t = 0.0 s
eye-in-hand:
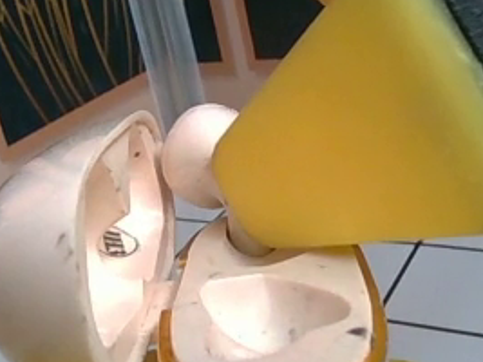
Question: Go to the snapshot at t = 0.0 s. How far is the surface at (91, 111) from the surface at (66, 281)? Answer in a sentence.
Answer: Measured in 3D, the distance from the surface at (91, 111) to the surface at (66, 281) is 69.7 centimetres.

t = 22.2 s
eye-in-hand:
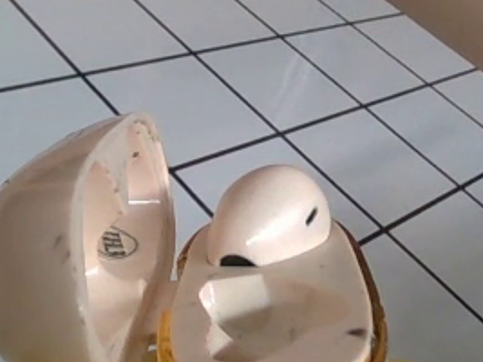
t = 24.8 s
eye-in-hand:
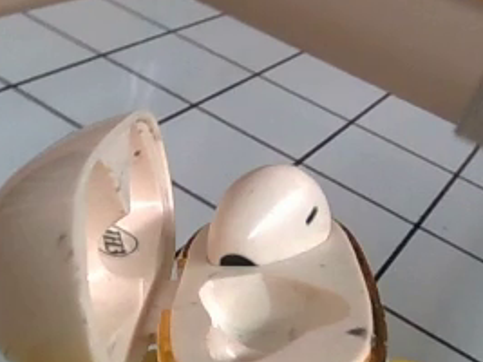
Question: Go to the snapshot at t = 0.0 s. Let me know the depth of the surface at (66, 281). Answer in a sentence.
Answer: In camera coordinates, the surface at (66, 281) has a depth of 6.1 centimetres.

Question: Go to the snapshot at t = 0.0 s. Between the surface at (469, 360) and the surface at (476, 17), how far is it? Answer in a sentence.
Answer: Measured in 3D, the distance from the surface at (476, 17) to the surface at (469, 360) is 41.3 centimetres.

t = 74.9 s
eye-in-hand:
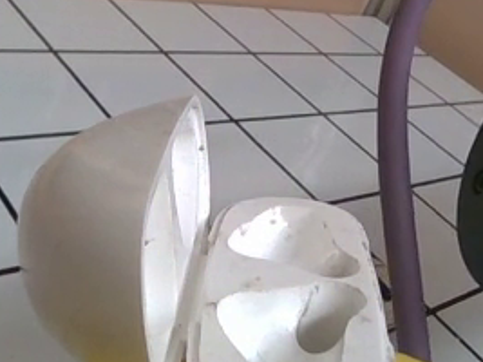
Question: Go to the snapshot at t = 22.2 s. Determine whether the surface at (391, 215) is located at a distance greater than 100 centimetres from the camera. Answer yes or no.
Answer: No.

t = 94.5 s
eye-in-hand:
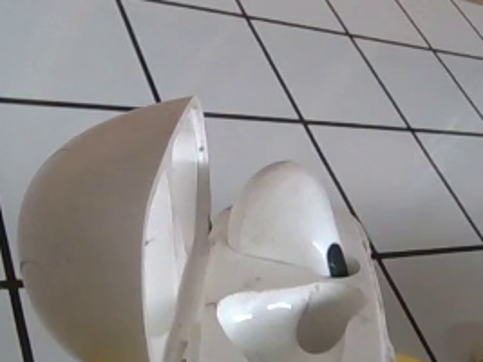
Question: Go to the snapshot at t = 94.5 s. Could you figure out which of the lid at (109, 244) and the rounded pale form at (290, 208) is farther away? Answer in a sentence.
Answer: Of the pair the lid at (109, 244) and the rounded pale form at (290, 208), the one farther out is the rounded pale form.

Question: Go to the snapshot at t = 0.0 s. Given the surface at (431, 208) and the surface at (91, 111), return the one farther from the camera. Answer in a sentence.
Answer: Between the surface at (431, 208) and the surface at (91, 111), the more distant from the lens is the surface at (91, 111).

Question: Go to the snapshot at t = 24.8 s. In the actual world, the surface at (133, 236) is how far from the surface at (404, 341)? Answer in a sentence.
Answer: A string stretched from the surface at (133, 236) to the surface at (404, 341) would measure 35.0 centimetres.

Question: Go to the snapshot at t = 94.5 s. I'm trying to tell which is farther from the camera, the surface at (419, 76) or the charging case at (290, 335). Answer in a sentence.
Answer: Looking at the surface at (419, 76) and the charging case at (290, 335), the one further back is the surface at (419, 76).

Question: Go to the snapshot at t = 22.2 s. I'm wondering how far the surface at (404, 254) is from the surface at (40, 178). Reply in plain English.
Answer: Straight-line distance, the surface at (40, 178) to the surface at (404, 254): 40.2 centimetres.

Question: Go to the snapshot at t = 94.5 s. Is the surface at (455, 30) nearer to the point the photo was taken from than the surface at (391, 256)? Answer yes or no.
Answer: No.

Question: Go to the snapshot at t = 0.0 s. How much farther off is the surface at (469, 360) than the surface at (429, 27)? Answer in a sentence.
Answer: Relative to the camera, the surface at (469, 360) is deeper than the surface at (429, 27) by 37.5 centimetres.

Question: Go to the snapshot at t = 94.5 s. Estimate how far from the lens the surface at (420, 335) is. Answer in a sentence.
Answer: The photo places the surface at (420, 335) at a depth of 37.1 centimetres.

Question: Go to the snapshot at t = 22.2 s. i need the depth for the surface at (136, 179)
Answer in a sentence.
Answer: The z-distance from the camera to the surface at (136, 179) is 9.3 centimetres.

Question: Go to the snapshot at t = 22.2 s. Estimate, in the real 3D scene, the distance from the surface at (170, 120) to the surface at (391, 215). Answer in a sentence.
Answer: As the crow flies, the surface at (170, 120) to the surface at (391, 215) is 15.9 centimetres.

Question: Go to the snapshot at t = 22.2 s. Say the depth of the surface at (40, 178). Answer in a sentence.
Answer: In camera coordinates, the surface at (40, 178) has a depth of 6.6 centimetres.

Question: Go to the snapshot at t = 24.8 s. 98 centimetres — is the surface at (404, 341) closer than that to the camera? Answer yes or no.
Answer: Yes.

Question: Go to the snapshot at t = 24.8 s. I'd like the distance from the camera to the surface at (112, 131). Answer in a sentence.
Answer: The camera is separated from the surface at (112, 131) by 8.3 centimetres.

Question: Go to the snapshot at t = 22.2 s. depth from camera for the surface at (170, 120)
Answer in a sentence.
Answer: The depth of the surface at (170, 120) is 47.3 centimetres.

